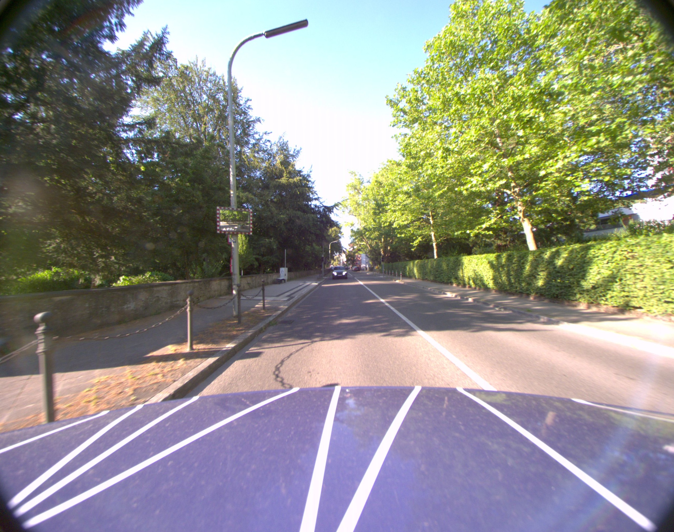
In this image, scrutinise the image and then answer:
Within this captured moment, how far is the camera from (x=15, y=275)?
5611mm

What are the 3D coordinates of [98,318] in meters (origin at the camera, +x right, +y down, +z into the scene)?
(-5.52, 1.14, 5.45)

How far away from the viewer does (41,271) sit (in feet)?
18.9

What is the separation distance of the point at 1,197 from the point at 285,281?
16114 mm

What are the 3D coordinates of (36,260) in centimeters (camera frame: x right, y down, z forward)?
(-672, -19, 527)

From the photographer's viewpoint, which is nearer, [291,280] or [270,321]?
[270,321]

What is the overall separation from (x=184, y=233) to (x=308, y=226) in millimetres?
17756

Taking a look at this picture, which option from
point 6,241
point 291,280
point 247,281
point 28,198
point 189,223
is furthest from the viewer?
point 291,280

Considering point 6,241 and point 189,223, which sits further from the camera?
point 189,223

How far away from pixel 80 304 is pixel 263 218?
771 inches

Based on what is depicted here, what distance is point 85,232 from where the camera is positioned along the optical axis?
264 inches

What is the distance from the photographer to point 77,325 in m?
5.01

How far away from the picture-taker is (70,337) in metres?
4.87

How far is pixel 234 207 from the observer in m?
6.76

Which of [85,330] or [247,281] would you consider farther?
[247,281]

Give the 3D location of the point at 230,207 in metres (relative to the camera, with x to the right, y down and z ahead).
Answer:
(-3.10, -1.74, 6.80)

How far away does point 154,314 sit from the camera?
279 inches

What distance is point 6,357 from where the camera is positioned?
3957mm

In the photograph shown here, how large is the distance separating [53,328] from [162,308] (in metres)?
2.78

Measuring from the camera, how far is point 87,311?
5211 millimetres

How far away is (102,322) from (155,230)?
379 centimetres

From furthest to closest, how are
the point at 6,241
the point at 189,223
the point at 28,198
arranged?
the point at 189,223 > the point at 28,198 > the point at 6,241

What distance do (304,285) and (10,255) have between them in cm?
1489
